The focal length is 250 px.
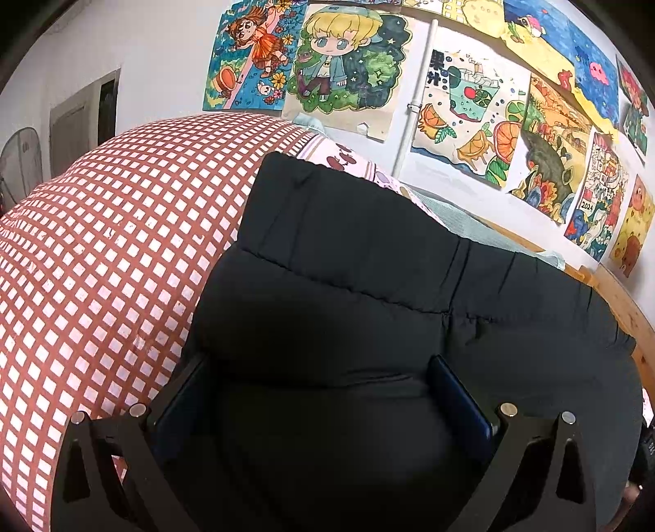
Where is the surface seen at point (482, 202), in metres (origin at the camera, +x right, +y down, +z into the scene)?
(0.399, -0.207, 0.519)

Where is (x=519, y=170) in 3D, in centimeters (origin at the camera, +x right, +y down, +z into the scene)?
(49.5, -28.8, 44.3)

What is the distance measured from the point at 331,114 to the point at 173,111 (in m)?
0.496

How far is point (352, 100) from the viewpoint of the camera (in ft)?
1.499

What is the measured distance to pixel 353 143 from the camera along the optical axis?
1.706 feet

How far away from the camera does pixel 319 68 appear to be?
0.422m

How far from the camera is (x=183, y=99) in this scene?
1.653 ft

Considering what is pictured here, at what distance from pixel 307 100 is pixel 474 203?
0.479m

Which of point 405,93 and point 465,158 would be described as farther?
point 465,158

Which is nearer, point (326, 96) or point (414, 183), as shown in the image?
point (326, 96)

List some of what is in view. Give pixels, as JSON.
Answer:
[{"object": "red checked bedspread", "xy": [102, 245]}, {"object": "black puffy jacket", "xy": [368, 286]}]

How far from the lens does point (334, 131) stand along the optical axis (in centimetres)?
51.0

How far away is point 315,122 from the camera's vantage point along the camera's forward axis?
417 millimetres

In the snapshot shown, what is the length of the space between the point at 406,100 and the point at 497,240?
37.1 centimetres

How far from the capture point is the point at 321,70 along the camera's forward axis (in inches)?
16.68

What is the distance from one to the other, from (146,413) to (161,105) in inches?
34.97

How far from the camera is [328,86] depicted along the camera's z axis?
44.6cm

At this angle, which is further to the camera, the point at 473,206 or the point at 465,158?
the point at 473,206
